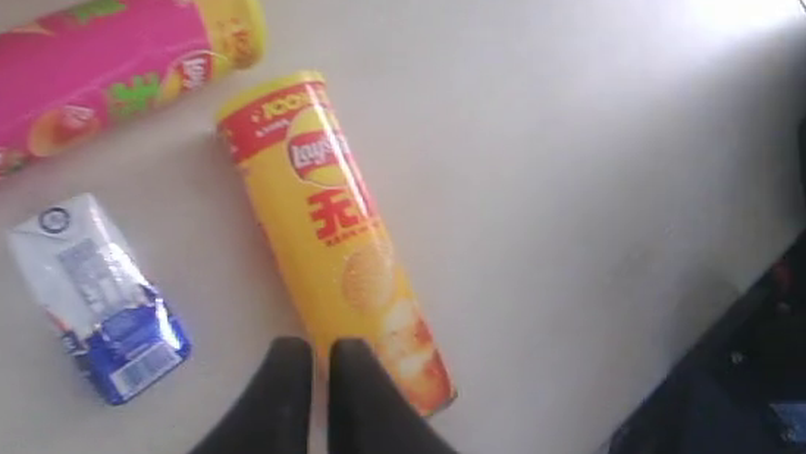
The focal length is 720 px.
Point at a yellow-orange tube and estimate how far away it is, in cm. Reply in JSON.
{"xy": [336, 237], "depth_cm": 41.0}
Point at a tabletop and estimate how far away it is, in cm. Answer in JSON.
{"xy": [560, 131], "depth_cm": 56.8}
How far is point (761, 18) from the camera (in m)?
0.695
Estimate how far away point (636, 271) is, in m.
0.564
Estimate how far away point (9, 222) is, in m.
0.400
